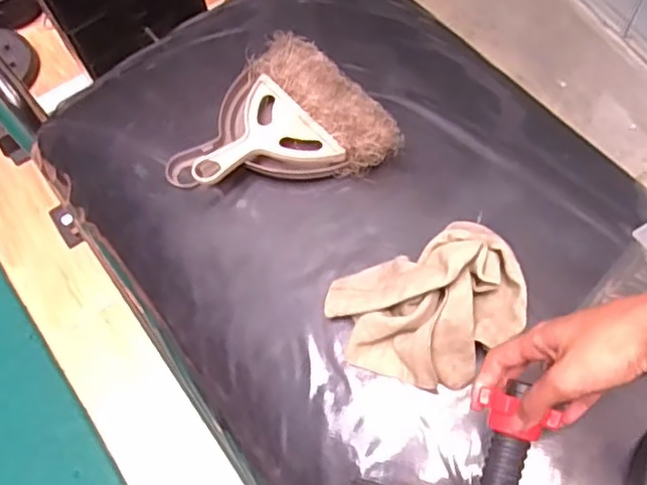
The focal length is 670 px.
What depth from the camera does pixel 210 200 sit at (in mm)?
642

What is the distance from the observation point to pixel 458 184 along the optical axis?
1.981 ft

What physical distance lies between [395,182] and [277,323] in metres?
0.166

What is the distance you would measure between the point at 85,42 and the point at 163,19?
11.8 centimetres

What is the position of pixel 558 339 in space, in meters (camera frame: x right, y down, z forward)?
(0.131, 0.054, 0.367)

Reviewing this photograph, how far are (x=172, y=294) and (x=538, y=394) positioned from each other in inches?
14.66

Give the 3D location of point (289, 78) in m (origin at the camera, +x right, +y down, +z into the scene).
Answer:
(-0.033, -0.158, 0.645)

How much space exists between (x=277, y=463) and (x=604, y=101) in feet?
3.617

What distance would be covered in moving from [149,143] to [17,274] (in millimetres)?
794

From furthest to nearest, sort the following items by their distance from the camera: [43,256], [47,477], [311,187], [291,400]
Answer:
[43,256] > [47,477] > [311,187] > [291,400]

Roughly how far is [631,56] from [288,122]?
1.012 metres

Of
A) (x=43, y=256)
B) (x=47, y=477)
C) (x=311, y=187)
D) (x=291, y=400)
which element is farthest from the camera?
(x=43, y=256)

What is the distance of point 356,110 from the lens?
0.607 metres

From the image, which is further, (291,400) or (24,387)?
(24,387)

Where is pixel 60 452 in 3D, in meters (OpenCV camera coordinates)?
(-0.460, 0.368, 1.179)

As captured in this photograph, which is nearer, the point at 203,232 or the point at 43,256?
the point at 203,232

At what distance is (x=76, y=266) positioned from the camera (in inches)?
51.80

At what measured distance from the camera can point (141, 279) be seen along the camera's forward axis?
0.655 meters

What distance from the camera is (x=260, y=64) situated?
661mm

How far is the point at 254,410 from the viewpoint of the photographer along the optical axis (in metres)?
0.566

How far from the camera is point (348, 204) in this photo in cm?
60.2

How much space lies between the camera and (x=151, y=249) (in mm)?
640

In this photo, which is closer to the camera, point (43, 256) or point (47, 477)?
point (47, 477)
